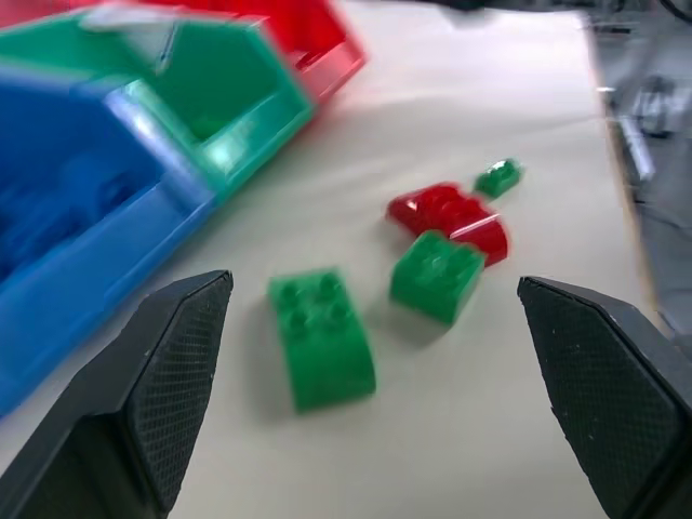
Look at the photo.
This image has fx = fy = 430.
Please report the distance between the lens and pixel 328,40. 37.3 centimeters
In three-dimensional space, how far apart are pixel 322,101 and pixel 474,212? 15.0 centimeters
Depth of pixel 285,430 from the viewer? 15.2 centimeters
